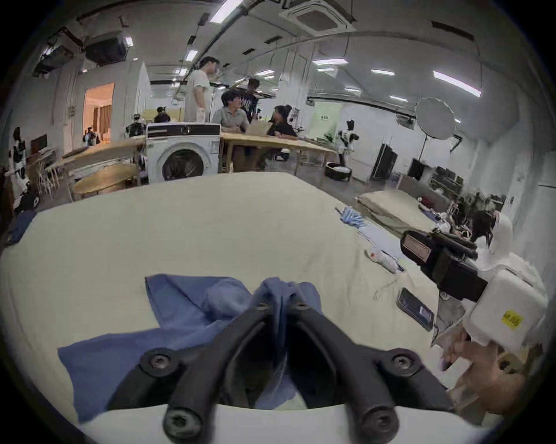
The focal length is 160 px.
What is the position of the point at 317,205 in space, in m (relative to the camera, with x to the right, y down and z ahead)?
(0.192, -0.085, 0.784)

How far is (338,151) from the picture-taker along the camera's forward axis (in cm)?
364.0

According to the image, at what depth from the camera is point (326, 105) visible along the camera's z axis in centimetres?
417.7

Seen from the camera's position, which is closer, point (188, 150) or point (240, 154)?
point (188, 150)

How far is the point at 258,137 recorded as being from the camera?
1.624m

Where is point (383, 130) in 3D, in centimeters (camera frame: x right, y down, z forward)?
(303.5, -265.7, 364.4)

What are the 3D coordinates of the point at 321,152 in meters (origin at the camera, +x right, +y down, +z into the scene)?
(0.563, -0.921, 2.006)

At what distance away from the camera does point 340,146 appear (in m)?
3.555

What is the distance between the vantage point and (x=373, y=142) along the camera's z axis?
150.17 inches

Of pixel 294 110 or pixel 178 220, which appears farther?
pixel 294 110

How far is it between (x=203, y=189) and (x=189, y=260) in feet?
1.421

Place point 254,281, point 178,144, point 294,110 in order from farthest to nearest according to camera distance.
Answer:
point 294,110, point 178,144, point 254,281

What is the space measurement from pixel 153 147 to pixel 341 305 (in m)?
1.362

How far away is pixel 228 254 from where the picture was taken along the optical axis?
394 mm

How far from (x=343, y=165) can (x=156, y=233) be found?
13.857ft

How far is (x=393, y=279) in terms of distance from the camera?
41.8cm

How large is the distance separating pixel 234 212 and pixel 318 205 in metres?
0.411

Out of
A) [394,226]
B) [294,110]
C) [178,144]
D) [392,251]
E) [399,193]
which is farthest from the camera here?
[294,110]

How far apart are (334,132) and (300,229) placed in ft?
15.435

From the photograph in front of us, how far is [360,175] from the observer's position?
4347mm

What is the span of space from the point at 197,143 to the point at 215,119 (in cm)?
87.5

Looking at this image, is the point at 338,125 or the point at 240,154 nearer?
the point at 240,154

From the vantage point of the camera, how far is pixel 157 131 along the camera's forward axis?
82.9 cm
